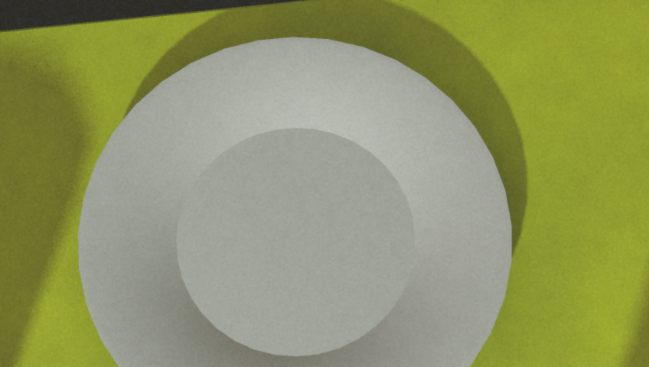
What's the depth of the plate at (295, 217) in this frame in centimeters? Answer: About 41.4 cm.
Report the point-to-point distance between the plate at (295, 217) and pixel (93, 134). Report lengths in centimeters. Answer: About 9.5 cm.
What's the depth to pixel (304, 308) in centimeters? Answer: About 40.1 cm.
Would you say pixel (210, 109) sits under 67 cm away from the camera? True or false? Answer: True.
Does pixel (111, 213) sit beyond the 73 cm mark from the camera? True or false? Answer: False.
Tell me the distance from the viewpoint to pixel (282, 171). Report lengths in centimeters. Answer: About 42.1 cm.
dist pixel (282, 171) to pixel (111, 213) in centimeters? Answer: About 7.2 cm.
Along the viewing direction, how far away is pixel (228, 248) in centimeters? Answer: About 41.0 cm.
